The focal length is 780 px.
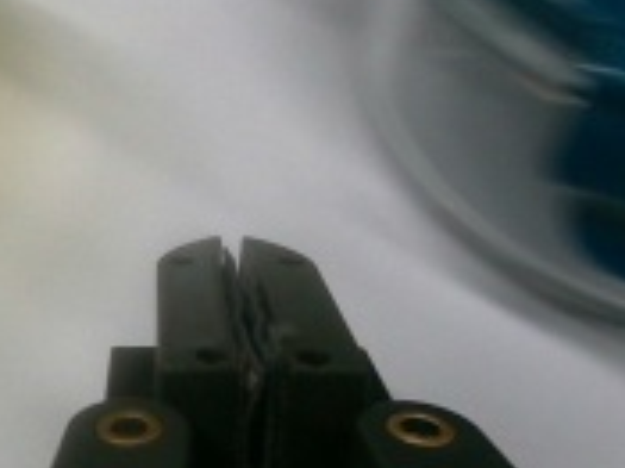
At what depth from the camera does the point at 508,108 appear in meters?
0.189

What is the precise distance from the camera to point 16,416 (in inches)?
5.19

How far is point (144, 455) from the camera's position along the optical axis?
0.222 ft

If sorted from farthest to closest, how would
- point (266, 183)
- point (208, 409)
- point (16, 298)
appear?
point (266, 183) → point (16, 298) → point (208, 409)

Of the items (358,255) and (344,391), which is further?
(358,255)

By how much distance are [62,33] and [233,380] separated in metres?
0.134

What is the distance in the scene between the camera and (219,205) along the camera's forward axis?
16.4 cm

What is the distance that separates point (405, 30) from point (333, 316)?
0.414 feet

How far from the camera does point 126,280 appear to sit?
15.1 centimetres

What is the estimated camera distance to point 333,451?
80 mm

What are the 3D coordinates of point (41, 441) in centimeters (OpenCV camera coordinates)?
(-4.8, 3.7, 13.0)

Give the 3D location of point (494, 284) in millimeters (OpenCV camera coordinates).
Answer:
(35, 10, 165)

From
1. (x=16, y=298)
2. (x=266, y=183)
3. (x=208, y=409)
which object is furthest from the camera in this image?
(x=266, y=183)

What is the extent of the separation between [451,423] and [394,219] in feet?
0.309

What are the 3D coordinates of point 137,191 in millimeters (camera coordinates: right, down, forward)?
(-38, -9, 163)

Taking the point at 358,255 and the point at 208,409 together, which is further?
the point at 358,255

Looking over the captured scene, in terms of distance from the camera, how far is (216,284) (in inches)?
3.99

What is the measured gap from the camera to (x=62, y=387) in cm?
13.7

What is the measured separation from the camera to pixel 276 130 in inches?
7.02

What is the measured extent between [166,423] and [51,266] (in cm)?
8.6

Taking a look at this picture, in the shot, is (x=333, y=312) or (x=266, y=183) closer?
(x=333, y=312)

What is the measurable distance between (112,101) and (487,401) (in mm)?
102

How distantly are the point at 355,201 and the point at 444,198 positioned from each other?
0.062 feet
